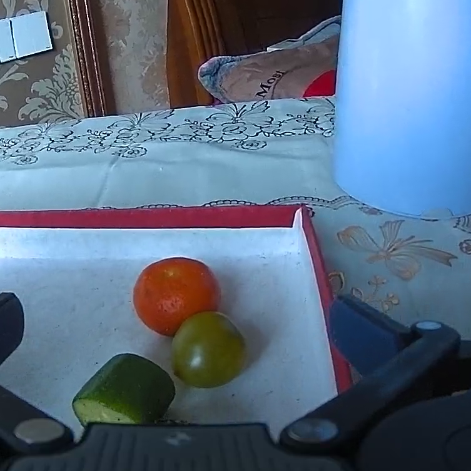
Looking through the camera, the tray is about 12 inches away.
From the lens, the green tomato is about 7 inches away.
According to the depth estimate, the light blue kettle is 11 inches from the camera.
